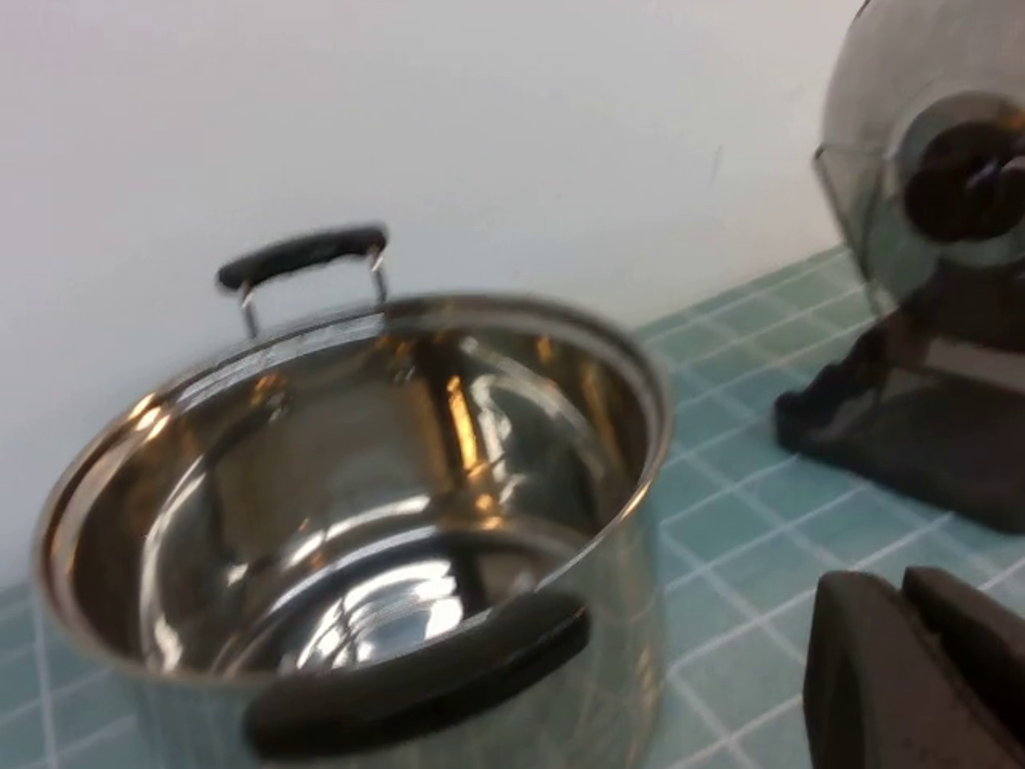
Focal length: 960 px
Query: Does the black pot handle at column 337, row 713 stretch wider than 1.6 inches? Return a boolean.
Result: False
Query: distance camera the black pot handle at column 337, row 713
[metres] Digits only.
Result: 0.229
